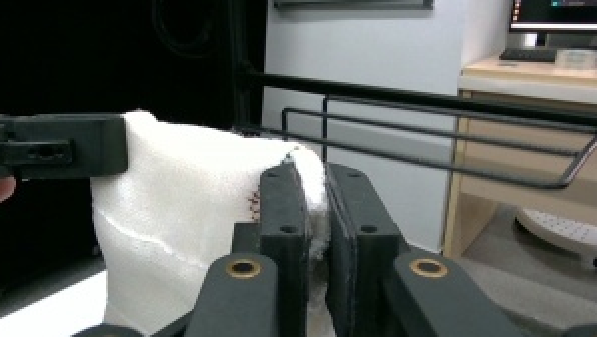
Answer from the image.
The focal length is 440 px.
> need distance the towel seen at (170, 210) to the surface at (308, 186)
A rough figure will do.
roughly 8 centimetres
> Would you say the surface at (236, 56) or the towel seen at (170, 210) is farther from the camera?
the surface at (236, 56)
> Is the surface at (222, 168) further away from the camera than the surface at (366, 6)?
no
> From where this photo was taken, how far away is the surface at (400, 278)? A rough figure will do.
roughly 7 centimetres
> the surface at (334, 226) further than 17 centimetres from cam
no
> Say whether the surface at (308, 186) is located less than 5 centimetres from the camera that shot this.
no
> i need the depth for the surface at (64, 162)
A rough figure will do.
roughly 16 centimetres
